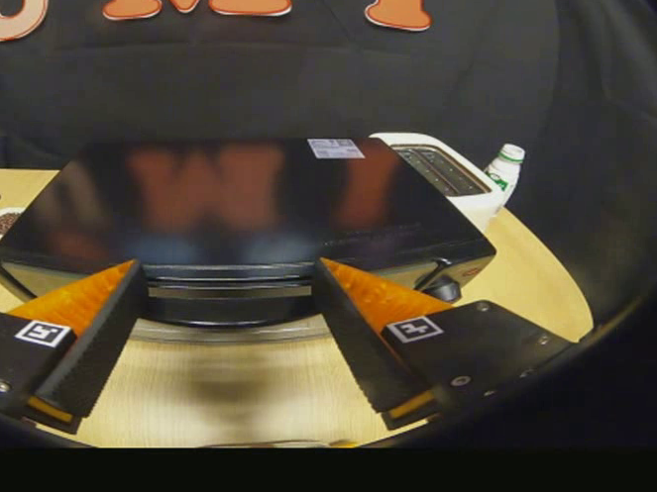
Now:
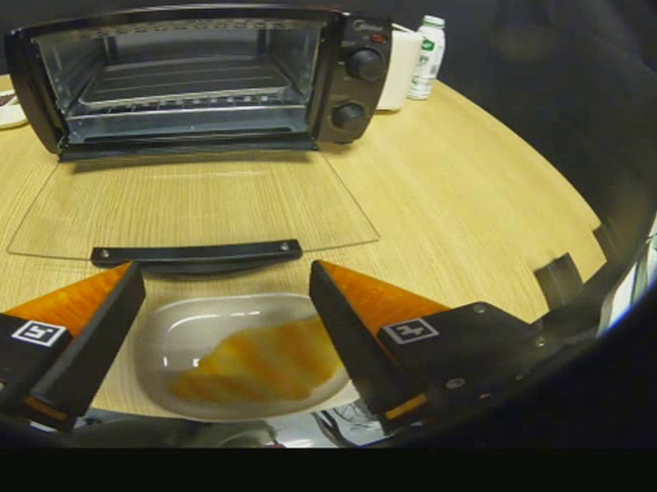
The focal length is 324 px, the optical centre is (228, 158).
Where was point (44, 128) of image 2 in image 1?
hidden
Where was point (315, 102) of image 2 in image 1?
hidden
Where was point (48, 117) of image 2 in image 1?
hidden
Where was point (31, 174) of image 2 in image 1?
hidden
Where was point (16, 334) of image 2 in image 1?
on the gripper
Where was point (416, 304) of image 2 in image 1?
on the gripper
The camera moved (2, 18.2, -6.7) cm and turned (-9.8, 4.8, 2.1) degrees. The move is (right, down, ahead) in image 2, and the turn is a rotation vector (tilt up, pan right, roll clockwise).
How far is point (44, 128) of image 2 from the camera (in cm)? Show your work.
In image 1: hidden, so can't triangulate
Depth ≈ 31.9 cm
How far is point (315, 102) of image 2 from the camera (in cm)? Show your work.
In image 1: hidden, so can't triangulate
Depth ≈ 33.4 cm
